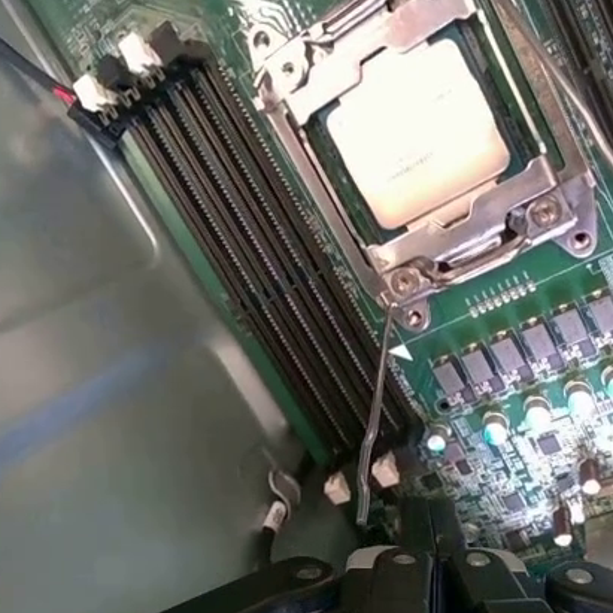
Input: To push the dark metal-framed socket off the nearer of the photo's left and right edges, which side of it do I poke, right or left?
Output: left
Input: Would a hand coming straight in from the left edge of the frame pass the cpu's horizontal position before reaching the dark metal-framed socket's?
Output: yes
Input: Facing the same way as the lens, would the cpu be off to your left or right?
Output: right
